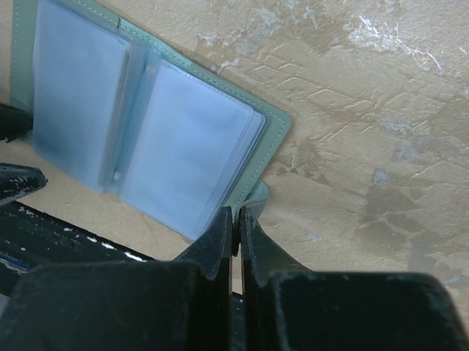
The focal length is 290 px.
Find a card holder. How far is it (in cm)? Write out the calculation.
Location: (134, 120)
Endpoints: (33, 59), (251, 189)
Span in the image = sqrt((251 - 33)^2 + (189 - 59)^2) = 254 px
True span ≈ 14.7 cm
Depth = focal length * true span / span in the image = 290 * 14.7 / 254 = 16.8 cm
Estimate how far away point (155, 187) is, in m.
0.177
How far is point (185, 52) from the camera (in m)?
0.146
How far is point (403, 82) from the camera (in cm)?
13.2
